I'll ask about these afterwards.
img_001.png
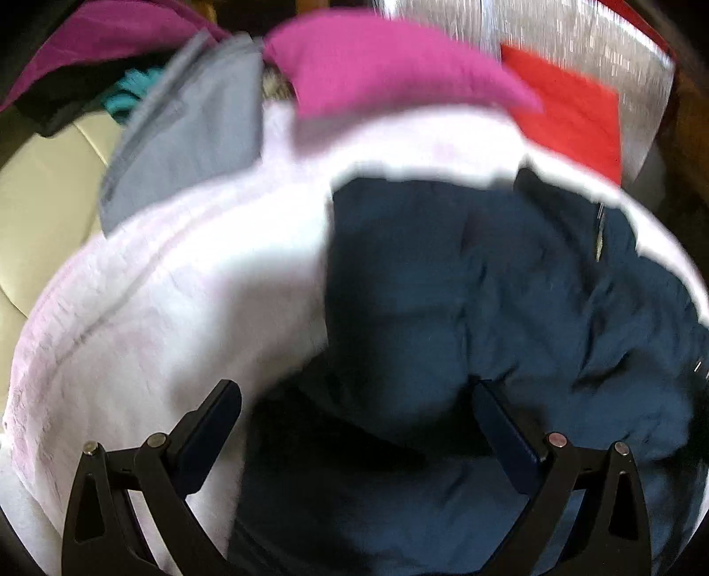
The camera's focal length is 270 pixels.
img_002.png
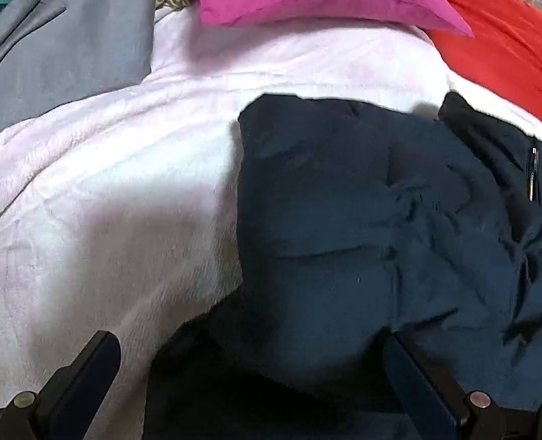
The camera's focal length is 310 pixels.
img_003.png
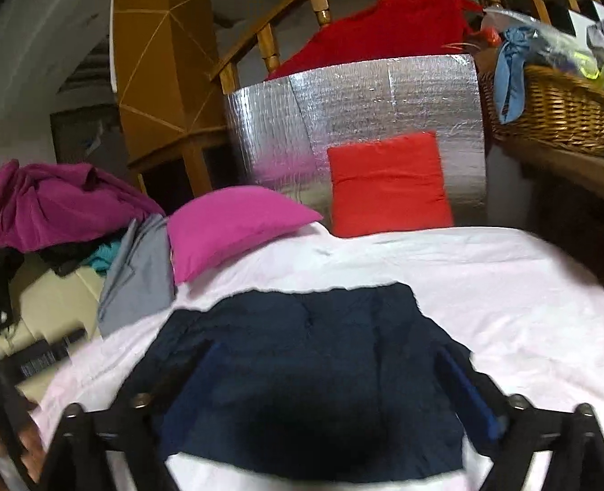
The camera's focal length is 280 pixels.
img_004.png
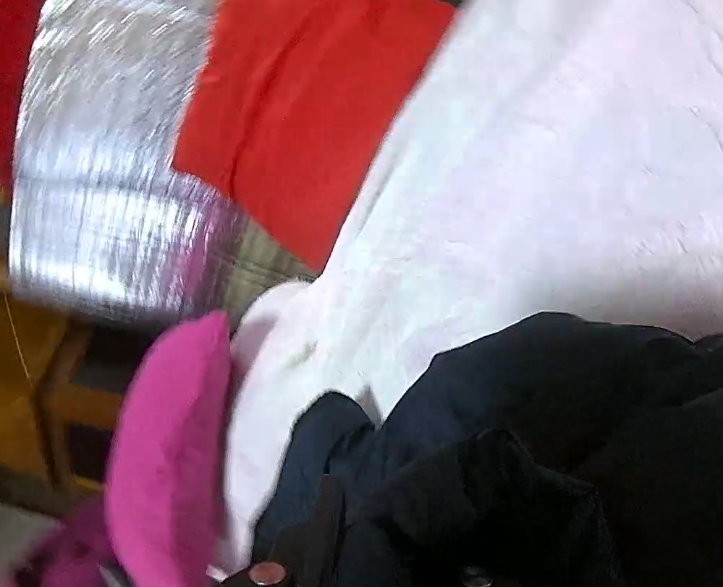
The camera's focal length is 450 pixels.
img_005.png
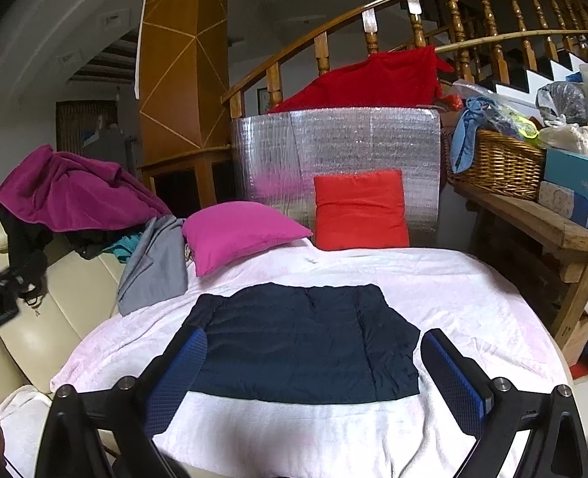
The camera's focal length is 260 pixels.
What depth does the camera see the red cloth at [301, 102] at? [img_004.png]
51.9 cm.
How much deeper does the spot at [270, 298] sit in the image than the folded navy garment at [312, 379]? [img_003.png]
15.0 cm.
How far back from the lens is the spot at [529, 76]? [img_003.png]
39.9 cm.
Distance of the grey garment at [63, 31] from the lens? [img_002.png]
26.0 cm.
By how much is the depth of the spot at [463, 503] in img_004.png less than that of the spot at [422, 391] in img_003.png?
16.7 cm.
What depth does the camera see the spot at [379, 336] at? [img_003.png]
34.5 cm.
